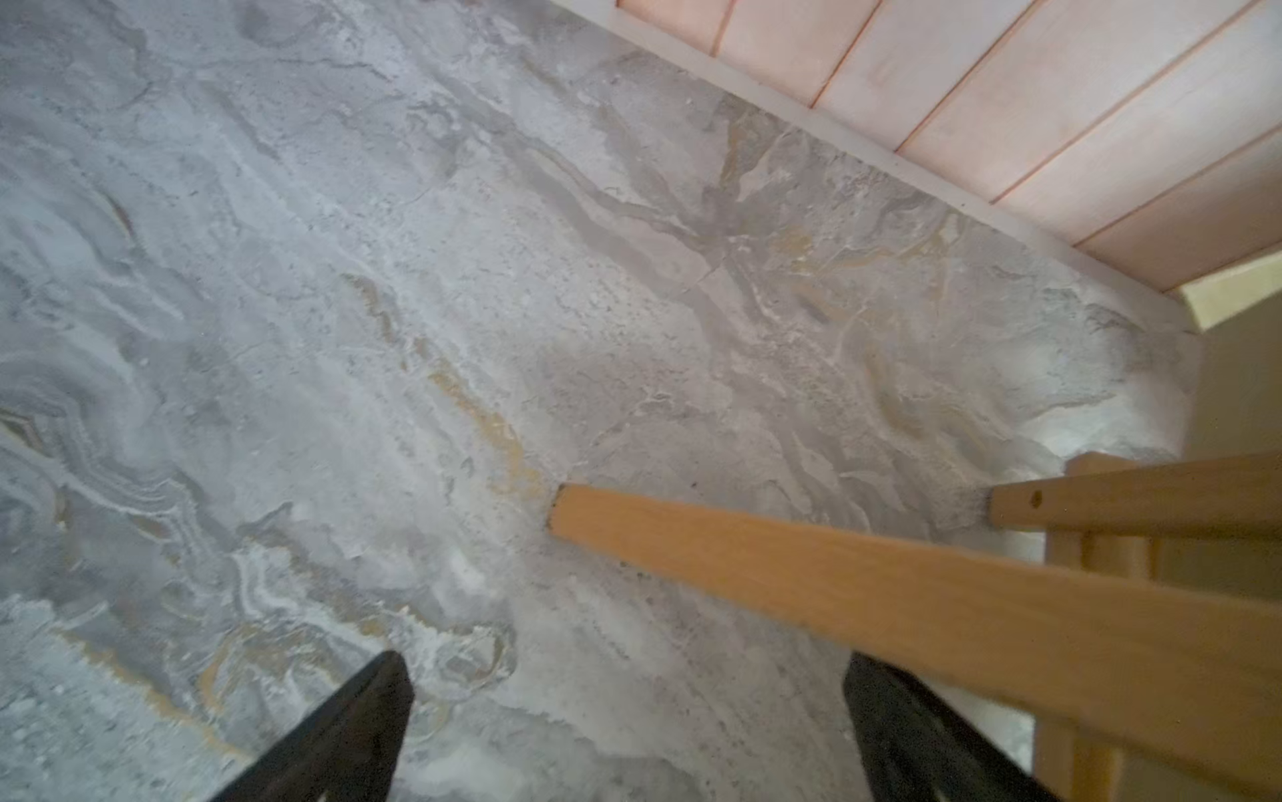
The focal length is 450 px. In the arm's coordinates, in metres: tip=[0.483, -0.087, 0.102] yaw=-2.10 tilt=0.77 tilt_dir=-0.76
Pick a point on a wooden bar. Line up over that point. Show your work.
Wooden bar: at (1155, 494)
Going straight down, the gripper lands at: (581, 610)
Offset right in the image ≈ 0.179 m
Offset up in the image ≈ 0.037 m
Image right, in the arm's axes = (cos(yaw), sin(yaw)) = (cos(-2.10), sin(-2.10)) = (-0.505, -0.863)
Image up, in the arm's axes = (-sin(yaw), cos(yaw)) = (0.863, -0.505)
Move = offset right × image right + offset up × image up = 0.179 × (-0.505, -0.863) + 0.037 × (0.863, -0.505) = (-0.058, -0.173) m
New position = tip + move = (0.483, -0.087) + (-0.058, -0.173) = (0.425, -0.260) m
Length of the move = √((-0.058)² + (-0.173)²) = 0.182 m
Lined up before the move (within 0.02 m)? 0.182 ≥ 0.02, so no
